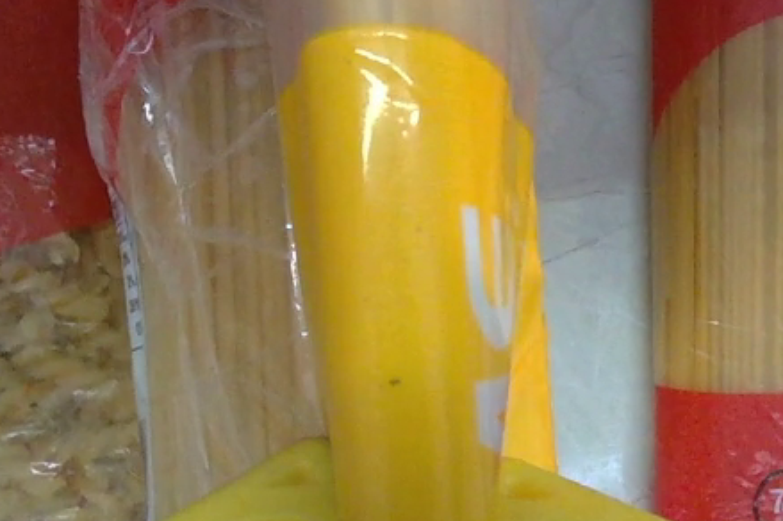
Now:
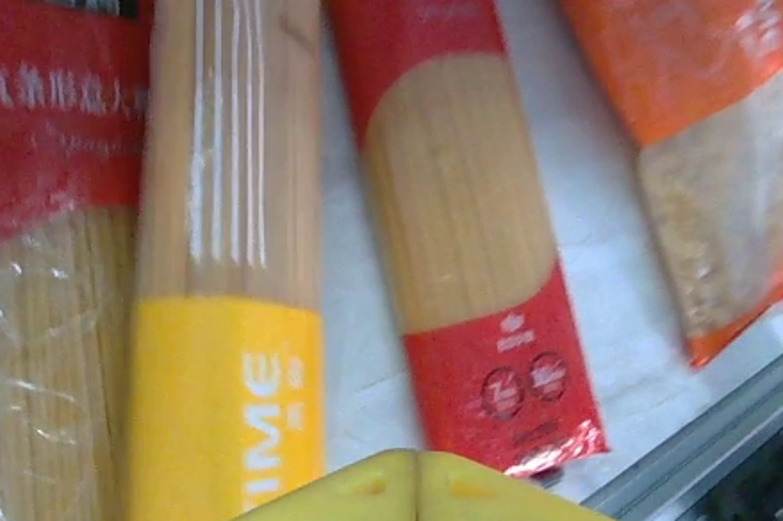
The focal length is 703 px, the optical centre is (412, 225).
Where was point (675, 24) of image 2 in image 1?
out of view
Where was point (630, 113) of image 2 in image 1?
out of view
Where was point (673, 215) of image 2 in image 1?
out of view
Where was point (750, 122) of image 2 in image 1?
out of view
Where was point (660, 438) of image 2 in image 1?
out of view
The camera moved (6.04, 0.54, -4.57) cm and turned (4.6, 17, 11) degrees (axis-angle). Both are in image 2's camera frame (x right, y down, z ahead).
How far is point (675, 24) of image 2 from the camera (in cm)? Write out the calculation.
Same point in image 1: out of view, so can't triangulate
Estimated depth ~ 35.9 cm
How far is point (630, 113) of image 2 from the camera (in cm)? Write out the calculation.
Same point in image 1: out of view, so can't triangulate
Estimated depth ~ 35.6 cm
